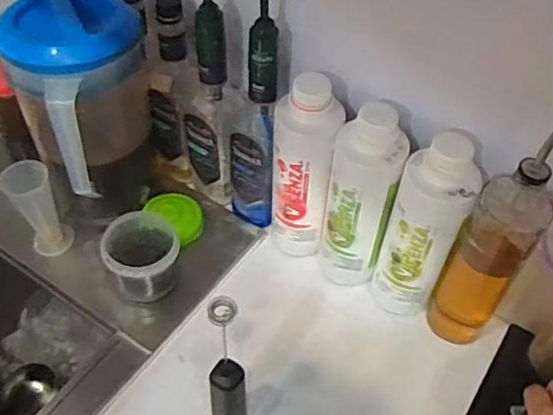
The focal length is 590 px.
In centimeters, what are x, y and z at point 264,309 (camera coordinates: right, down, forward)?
(-1.5, 12.7, 74.2)

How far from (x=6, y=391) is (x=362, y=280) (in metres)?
0.659

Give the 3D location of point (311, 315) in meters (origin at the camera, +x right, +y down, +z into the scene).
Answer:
(0.044, 0.135, 0.746)

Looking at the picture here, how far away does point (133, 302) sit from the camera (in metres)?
0.730

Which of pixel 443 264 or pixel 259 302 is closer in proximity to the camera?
pixel 443 264

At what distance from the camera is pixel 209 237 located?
84.9cm

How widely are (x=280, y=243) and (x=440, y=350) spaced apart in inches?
9.77

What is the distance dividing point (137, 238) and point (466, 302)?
398 millimetres

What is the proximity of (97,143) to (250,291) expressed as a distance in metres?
0.260

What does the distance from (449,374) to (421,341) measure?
0.052m

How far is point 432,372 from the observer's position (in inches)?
27.82

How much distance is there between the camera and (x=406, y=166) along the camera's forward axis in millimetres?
611

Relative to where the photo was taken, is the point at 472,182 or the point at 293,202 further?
the point at 293,202

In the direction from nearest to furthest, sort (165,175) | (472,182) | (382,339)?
(472,182) < (382,339) < (165,175)

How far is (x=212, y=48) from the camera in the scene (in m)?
0.686

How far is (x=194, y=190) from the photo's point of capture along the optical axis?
0.866 meters

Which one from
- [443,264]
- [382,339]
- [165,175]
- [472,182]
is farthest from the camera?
[165,175]

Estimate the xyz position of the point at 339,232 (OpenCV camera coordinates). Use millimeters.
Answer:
(75, 30, 701)

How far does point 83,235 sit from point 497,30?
0.582 metres

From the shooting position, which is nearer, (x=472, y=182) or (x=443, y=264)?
(x=472, y=182)

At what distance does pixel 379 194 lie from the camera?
64.1cm

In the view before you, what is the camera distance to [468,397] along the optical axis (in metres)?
0.681

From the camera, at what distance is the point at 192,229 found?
783 mm
